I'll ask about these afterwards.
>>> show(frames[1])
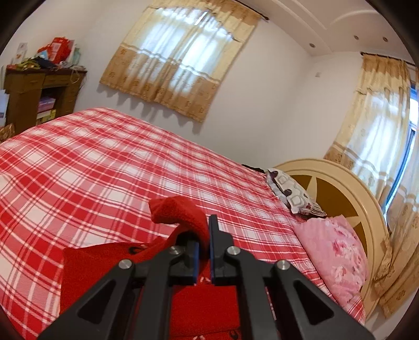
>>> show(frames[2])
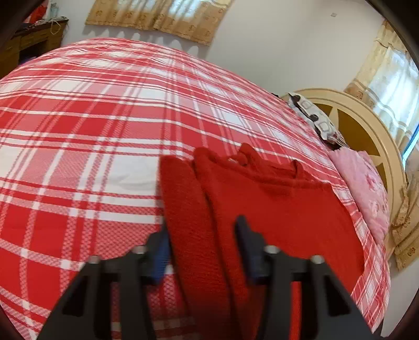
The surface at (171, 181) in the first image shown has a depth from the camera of 0.6 metres.
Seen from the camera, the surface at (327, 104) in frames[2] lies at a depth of 1.0 metres.
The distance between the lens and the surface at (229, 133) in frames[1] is 2.1 metres.
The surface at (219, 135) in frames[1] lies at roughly 2.1 metres from the camera.
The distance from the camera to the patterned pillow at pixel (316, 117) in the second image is 0.9 metres.
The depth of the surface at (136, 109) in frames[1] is 1.8 metres.
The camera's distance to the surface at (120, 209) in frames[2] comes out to 0.1 metres.
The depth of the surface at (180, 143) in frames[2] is 0.2 metres.
